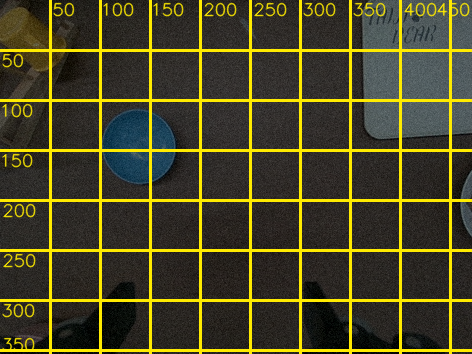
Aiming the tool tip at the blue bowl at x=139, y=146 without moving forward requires 18.2 cm to the left and 9.3 cm up.
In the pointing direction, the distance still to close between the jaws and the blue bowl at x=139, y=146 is 39.5 cm.
